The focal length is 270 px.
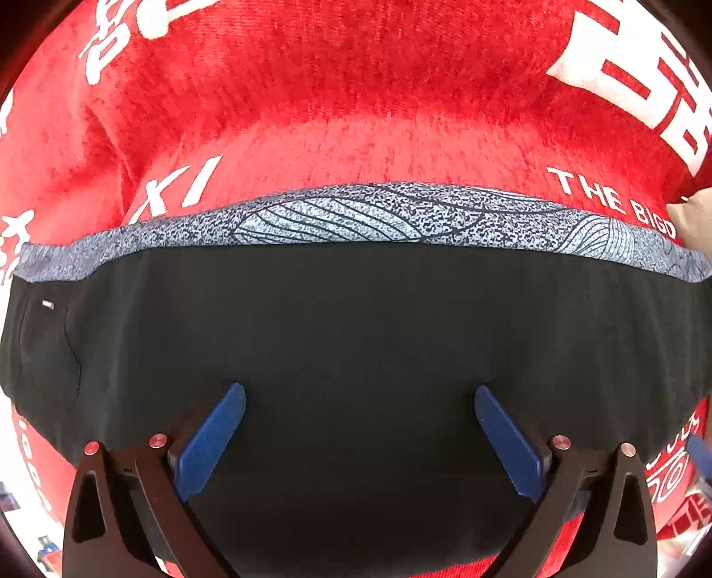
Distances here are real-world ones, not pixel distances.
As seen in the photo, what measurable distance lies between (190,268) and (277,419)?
0.380 feet

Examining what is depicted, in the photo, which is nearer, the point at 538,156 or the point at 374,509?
the point at 374,509

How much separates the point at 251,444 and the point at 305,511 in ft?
0.151

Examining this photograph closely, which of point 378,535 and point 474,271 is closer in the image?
point 378,535

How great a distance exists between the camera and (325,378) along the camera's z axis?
0.135 metres

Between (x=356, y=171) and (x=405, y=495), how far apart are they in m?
0.195

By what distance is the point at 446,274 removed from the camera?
0.477 ft

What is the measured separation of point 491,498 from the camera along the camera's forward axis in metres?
0.100

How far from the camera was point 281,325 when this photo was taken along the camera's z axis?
0.482 ft

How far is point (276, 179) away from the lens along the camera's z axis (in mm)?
175

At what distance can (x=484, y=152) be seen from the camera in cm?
16.7

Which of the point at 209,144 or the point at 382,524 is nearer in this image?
the point at 382,524

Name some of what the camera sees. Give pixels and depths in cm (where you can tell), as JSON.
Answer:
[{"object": "pants", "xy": [356, 338], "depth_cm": 14.0}, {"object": "red blanket", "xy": [356, 111], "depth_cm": 17.9}, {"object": "tiny pale tag", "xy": [47, 305]}, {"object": "grey-blue patterned strip", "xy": [356, 218]}]

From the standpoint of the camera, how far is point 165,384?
0.141 m

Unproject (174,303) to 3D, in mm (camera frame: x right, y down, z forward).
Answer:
(-124, 1, 156)

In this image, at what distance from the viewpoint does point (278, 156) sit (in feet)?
0.580

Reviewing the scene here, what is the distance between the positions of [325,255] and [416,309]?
59 mm

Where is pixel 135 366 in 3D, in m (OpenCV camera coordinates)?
(-0.161, 0.046, 0.146)
